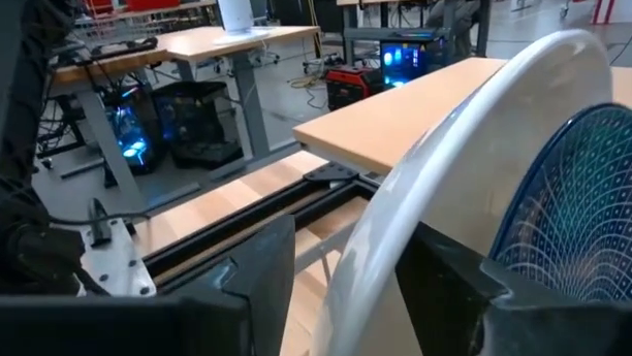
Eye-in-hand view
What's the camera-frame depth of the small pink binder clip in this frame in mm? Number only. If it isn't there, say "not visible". not visible
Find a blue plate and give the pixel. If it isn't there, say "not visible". column 570, row 199
